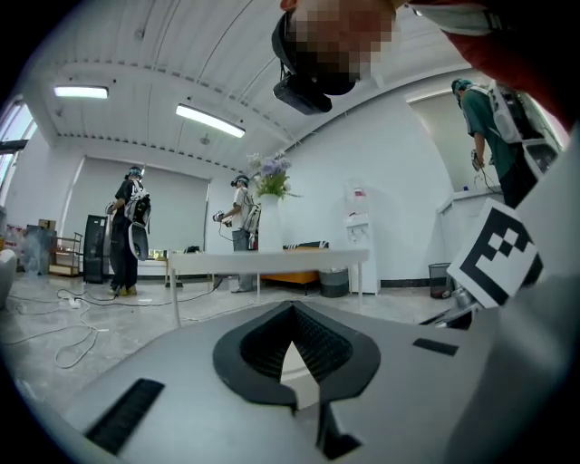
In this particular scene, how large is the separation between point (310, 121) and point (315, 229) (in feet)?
6.558

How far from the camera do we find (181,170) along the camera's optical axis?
8.287 ft

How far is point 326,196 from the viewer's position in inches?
79.73

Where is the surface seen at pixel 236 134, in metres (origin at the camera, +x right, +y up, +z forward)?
(-0.916, 1.653, 1.867)

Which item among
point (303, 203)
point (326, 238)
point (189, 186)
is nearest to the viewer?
point (326, 238)

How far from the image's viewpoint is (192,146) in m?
2.286

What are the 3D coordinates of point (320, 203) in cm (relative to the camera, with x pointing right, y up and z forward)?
(45.1, 49.4, 210.0)

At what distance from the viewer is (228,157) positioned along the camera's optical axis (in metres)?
2.872

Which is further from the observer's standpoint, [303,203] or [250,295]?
[303,203]

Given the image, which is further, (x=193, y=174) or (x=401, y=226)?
(x=193, y=174)

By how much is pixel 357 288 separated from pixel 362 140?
1993 mm

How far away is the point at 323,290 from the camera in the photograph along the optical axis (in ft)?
4.593

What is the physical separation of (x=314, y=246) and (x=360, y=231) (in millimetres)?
827

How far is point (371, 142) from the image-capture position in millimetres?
1547

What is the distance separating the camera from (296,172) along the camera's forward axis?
2501 mm

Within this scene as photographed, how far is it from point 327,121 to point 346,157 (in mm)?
962

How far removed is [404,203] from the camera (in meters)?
1.283
